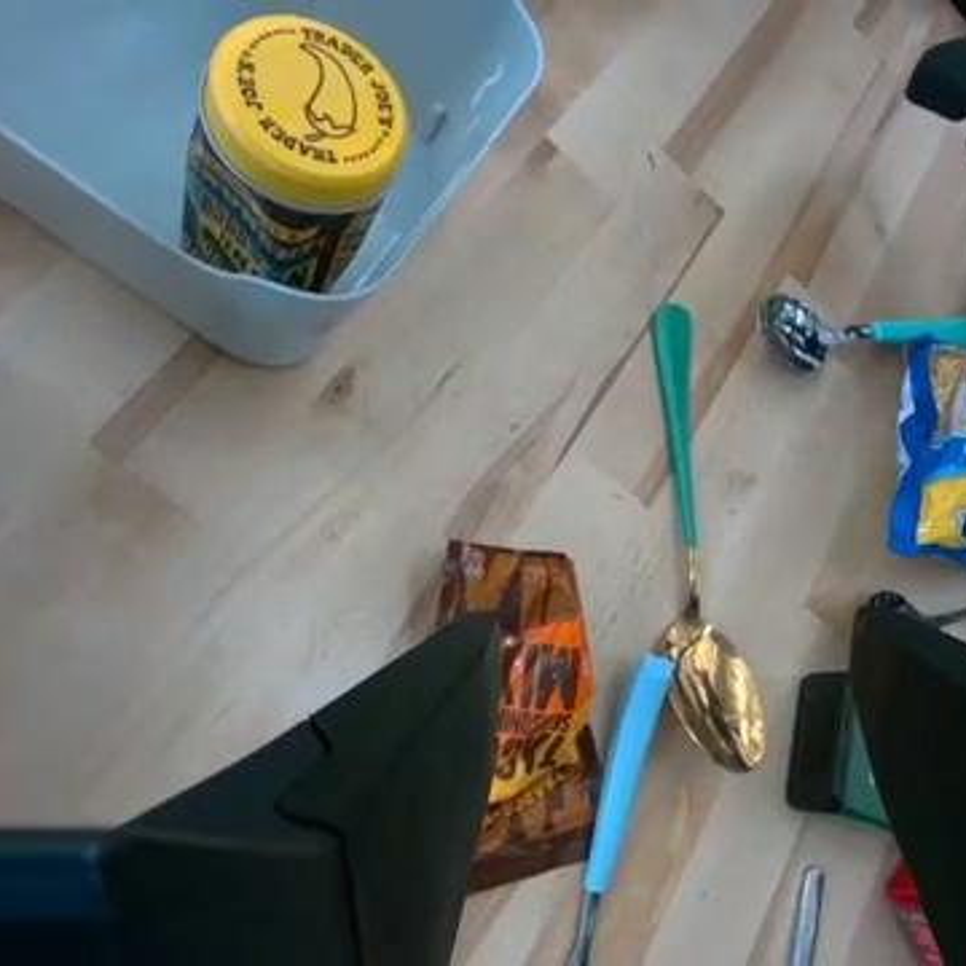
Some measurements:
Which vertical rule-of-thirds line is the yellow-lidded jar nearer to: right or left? left
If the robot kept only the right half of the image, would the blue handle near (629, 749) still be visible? yes
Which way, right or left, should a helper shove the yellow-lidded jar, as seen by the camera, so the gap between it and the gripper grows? left
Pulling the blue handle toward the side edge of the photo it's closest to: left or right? right
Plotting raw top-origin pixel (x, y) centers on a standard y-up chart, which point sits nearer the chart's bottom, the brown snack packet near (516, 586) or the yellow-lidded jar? the yellow-lidded jar
